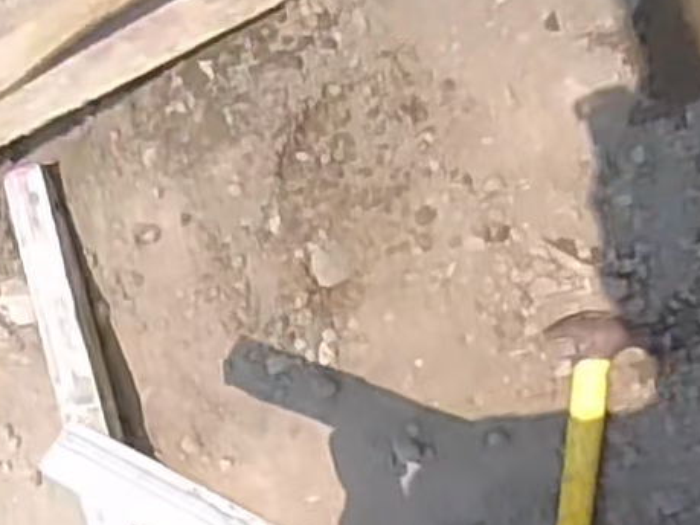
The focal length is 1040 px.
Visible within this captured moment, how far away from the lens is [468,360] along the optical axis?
0.84 m

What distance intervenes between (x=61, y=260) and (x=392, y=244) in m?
0.27

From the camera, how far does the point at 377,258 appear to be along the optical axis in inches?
33.10

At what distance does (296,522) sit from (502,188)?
317mm

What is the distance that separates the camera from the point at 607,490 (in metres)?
0.82

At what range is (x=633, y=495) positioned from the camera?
31.96 inches

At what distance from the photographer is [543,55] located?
2.711ft

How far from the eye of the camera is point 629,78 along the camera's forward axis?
80.3 centimetres

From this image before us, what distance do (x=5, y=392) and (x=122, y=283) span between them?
5.84 inches

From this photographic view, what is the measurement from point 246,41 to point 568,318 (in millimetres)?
333

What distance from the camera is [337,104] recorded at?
0.83m

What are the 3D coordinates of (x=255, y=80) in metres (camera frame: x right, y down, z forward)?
(-0.076, -0.143, 0.840)

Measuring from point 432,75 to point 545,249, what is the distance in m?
0.16

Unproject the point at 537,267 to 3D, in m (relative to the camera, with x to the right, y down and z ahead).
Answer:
(0.143, 0.006, 0.827)

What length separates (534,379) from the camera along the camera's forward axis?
831 millimetres

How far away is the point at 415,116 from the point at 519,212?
4.31 inches

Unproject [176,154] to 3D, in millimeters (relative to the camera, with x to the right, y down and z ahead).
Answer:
(-143, -87, 854)

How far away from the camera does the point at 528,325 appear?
0.83 meters
